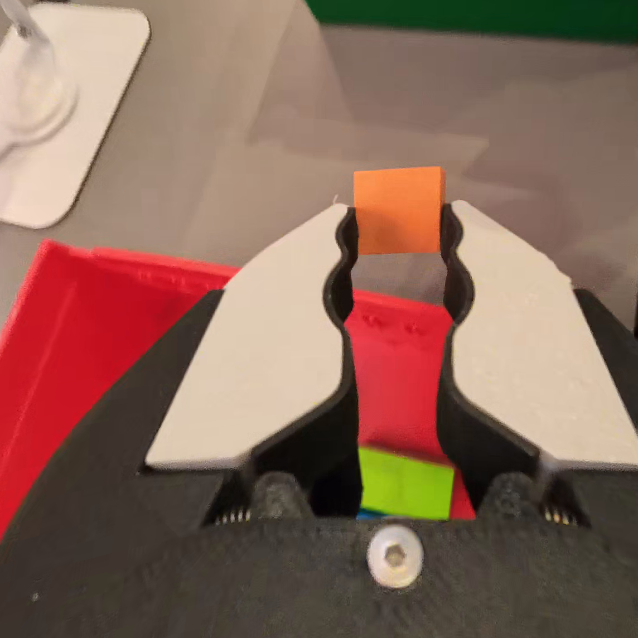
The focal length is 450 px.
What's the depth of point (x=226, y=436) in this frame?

about 72 mm

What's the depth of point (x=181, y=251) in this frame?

about 379 mm

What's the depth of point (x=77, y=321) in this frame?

about 313 mm

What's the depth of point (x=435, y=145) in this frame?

about 315 mm

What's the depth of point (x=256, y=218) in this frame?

about 360 mm

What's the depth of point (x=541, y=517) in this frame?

about 60 mm

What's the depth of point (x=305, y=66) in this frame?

about 365 mm

